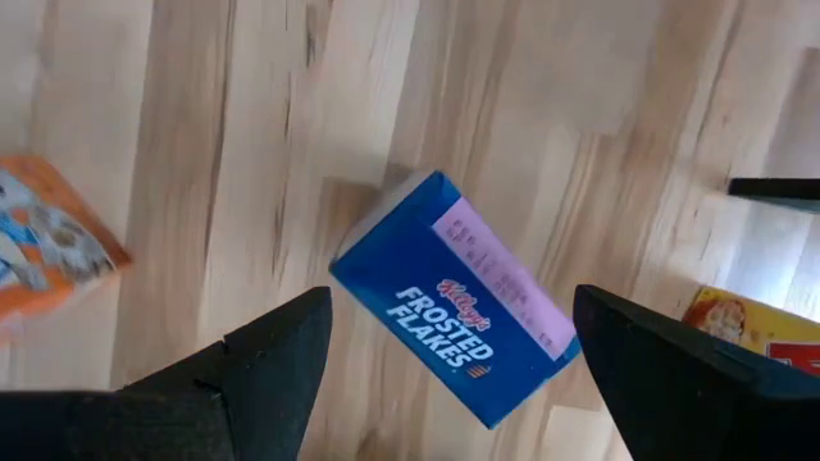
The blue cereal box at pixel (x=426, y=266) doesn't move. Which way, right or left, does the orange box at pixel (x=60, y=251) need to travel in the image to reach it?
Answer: Right
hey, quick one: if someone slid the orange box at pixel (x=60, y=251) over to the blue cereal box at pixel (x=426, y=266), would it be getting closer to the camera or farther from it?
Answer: Closer
